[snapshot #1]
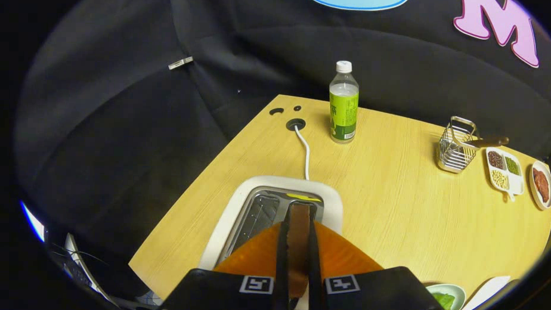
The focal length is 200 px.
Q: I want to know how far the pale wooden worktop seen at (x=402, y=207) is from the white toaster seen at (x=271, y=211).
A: around 26.9 centimeters
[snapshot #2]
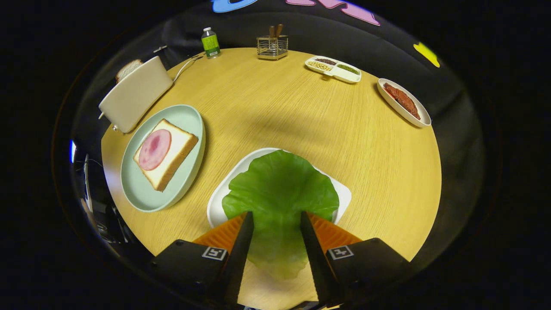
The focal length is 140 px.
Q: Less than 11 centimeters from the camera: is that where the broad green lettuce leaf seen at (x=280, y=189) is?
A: no
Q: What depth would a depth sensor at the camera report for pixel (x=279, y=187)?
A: around 15.6 centimeters
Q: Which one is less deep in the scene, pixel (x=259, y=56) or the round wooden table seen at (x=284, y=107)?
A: the round wooden table seen at (x=284, y=107)
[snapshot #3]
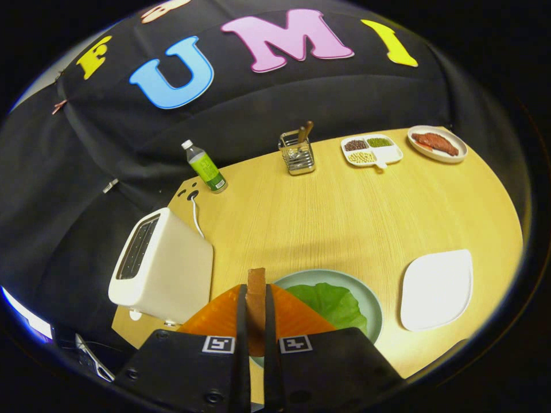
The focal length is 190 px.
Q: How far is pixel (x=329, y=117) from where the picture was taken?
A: around 57.4 centimeters
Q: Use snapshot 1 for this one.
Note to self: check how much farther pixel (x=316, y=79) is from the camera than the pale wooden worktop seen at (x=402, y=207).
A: around 27.3 centimeters
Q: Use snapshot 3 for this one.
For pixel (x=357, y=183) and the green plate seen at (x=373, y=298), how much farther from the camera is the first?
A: around 20.2 centimeters
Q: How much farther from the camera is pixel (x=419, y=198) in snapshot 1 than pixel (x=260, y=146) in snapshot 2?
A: 8.9 centimeters
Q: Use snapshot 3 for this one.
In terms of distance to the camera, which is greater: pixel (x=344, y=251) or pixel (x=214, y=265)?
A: pixel (x=214, y=265)
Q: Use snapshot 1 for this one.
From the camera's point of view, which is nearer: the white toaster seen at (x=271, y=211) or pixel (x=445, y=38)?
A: the white toaster seen at (x=271, y=211)
